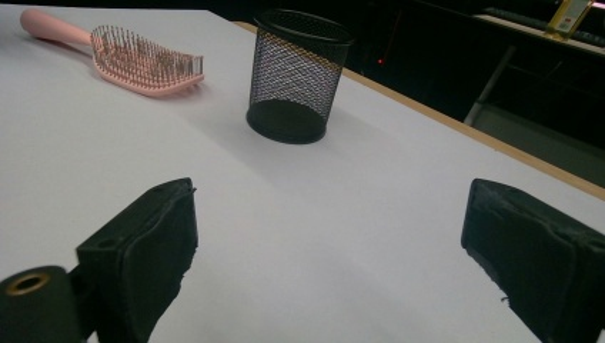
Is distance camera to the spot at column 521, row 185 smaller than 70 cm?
Yes
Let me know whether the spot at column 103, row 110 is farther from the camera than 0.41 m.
No
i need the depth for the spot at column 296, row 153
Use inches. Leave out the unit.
11.1
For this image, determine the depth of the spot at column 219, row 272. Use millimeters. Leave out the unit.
171
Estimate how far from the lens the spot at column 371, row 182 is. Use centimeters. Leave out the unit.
27.2
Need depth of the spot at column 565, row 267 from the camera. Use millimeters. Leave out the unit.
61
